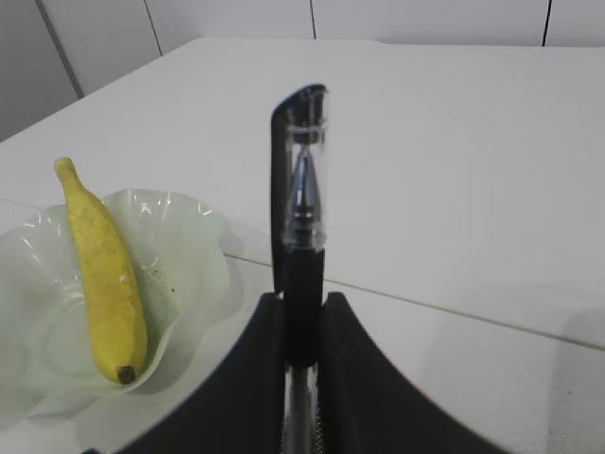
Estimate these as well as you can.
I need to know which is nearer the camera, the surface at [428, 181] or the surface at [409, 24].
That would be the surface at [428, 181].
I need to know which is nearer the camera, the surface at [371, 189] or the surface at [351, 74].
That would be the surface at [371, 189].
I need to know which is nearer the camera, the surface at [116, 236] or the surface at [561, 39].
That would be the surface at [116, 236].
